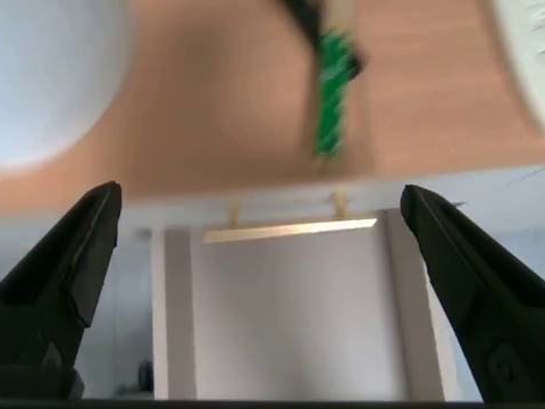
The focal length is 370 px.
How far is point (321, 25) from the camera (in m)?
0.218
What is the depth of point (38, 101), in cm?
19.3
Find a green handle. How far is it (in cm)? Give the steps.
Pixel: (332, 102)
Endpoints: (331, 155), (336, 32)
Apparent size = sqrt((336 - 331)**2 + (155 - 32)**2) = 123 px
Physical size ~ 7.3 cm
Distance = focal length * physical size / apparent size = 370 * 7.3 / 123 = 22.0 cm
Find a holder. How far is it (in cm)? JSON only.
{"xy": [0, 78], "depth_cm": 17.5}
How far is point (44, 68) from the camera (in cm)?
18.6
